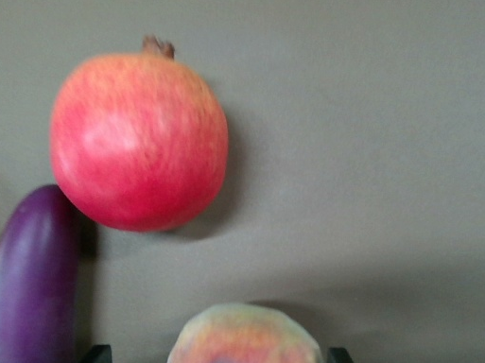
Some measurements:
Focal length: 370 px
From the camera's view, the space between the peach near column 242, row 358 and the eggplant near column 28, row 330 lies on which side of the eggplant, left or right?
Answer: right
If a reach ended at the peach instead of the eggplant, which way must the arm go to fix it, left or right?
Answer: left
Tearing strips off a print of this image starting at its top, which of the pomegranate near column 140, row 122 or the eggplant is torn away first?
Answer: the pomegranate
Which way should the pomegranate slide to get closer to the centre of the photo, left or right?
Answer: right
